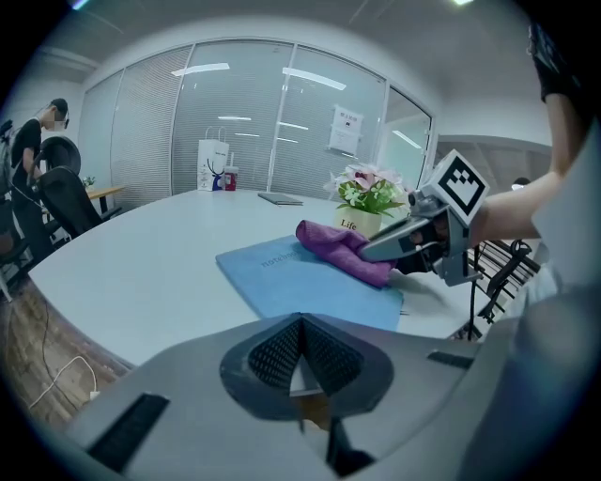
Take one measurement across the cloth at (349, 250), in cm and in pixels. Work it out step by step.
Real span: about 14.3 cm
Endpoints: (299, 223), (389, 273)
Span in the image = sqrt((389 - 299)^2 + (273 - 223)^2) = 103 px
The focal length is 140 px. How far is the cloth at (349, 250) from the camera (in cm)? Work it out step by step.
Depth = focal length * real span / span in the image = 140 * 14.3 / 103 = 19.4 cm
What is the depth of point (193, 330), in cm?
8.9
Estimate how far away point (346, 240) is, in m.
0.198
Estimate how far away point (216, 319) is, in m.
0.105
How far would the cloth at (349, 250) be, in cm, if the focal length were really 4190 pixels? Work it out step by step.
Depth = focal length * real span / span in the image = 4190 * 14.3 / 103 = 581.7 cm
